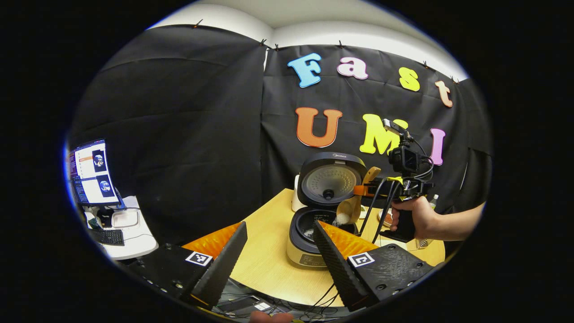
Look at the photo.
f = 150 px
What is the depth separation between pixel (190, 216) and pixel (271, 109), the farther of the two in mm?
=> 287
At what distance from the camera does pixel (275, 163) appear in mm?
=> 1060
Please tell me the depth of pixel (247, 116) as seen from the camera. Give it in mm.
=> 888
